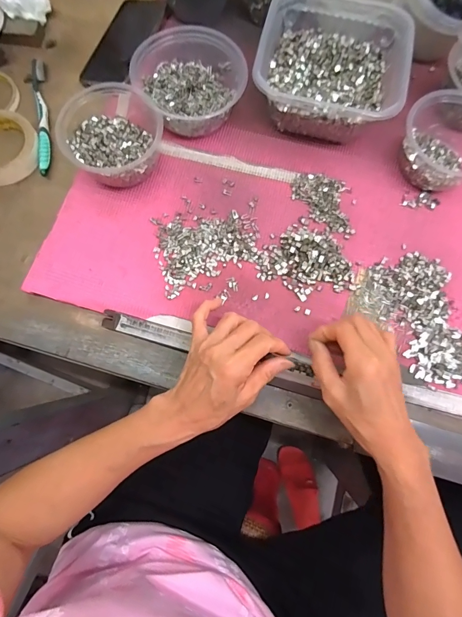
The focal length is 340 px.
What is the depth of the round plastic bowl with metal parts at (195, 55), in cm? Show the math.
Edges: (128, 76), (248, 76)
Real size across the line of sight: about 15.0 cm
Size in pixels = 248 - 128 = 120 px
Distance from the camera = focal length * real size / size in pixels = 340 * 15.0 / 120 = 42.5 cm
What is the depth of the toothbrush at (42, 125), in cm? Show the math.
Edges: (36, 59), (45, 175)
Real size across the line of sight: about 15.6 cm
Size in pixels = sqrt((45 - 36)^2 + (175 - 59)^2) = 116 px
Distance from the camera = focal length * real size / size in pixels = 340 * 15.6 / 116 = 45.7 cm
